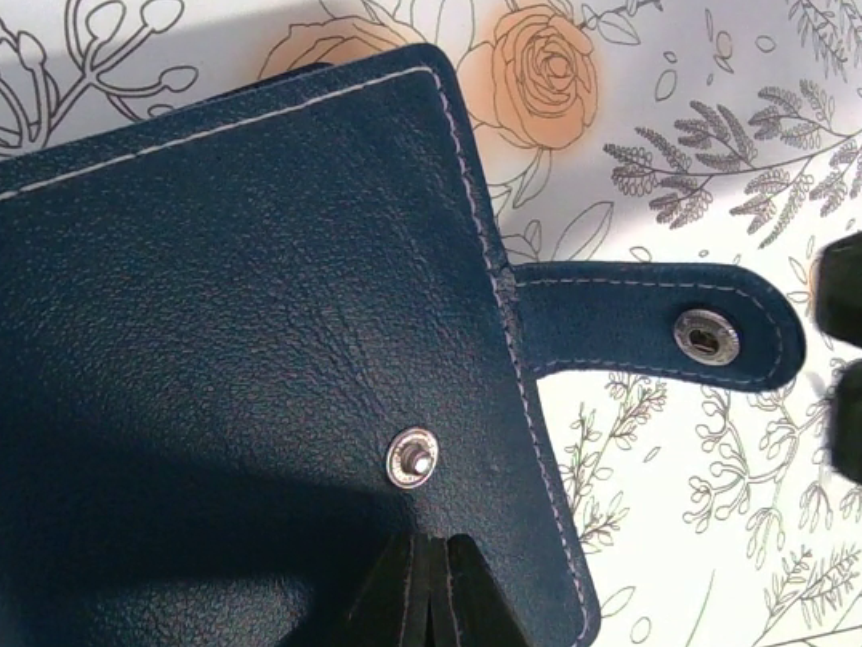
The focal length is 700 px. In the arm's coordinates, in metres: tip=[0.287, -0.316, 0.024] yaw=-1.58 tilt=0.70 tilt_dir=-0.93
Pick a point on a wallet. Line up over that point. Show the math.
Wallet: pixel (124, 332)
Going straight down, the gripper lands at: (366, 534)
Gap right in the picture ≈ -0.038 m
Gap up in the picture ≈ 0.034 m
Picture right, in the arm's axes = (cos(yaw), sin(yaw)) = (cos(-1.58), sin(-1.58)) = (-0.009, -1.000)
Picture up, in the arm's axes = (-sin(yaw), cos(yaw)) = (1.000, -0.009)
Move = gap right × picture right + gap up × picture up = -0.038 × (-0.009, -1.000) + 0.034 × (1.000, -0.009) = (0.034, 0.038) m
Target = tip + move = (0.287, -0.316) + (0.034, 0.038) = (0.321, -0.278) m
Distance to move = √(0.034² + 0.038²) = 0.051 m
Lined up before moving (within 0.02 m)? 0.051 ≥ 0.02, so no
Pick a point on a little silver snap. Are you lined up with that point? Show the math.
Little silver snap: pixel (705, 332)
Going straight down, the gripper lands at: (366, 534)
Gap right in the picture ≈ 0.033 m
Gap up in the picture ≈ 0.032 m
Picture right, in the arm's axes = (cos(yaw), sin(yaw)) = (cos(-1.58), sin(-1.58)) = (-0.009, -1.000)
Picture up, in the arm's axes = (-sin(yaw), cos(yaw)) = (1.000, -0.009)
Move = gap right × picture right + gap up × picture up = 0.033 × (-0.009, -1.000) + 0.032 × (1.000, -0.009) = (0.032, -0.033) m
Target = tip + move = (0.287, -0.316) + (0.032, -0.033) = (0.319, -0.349) m
Distance to move = √(0.032² + (-0.033)²) = 0.046 m
Lined up (within 0.02 m)? 0.046 ≥ 0.02, so no
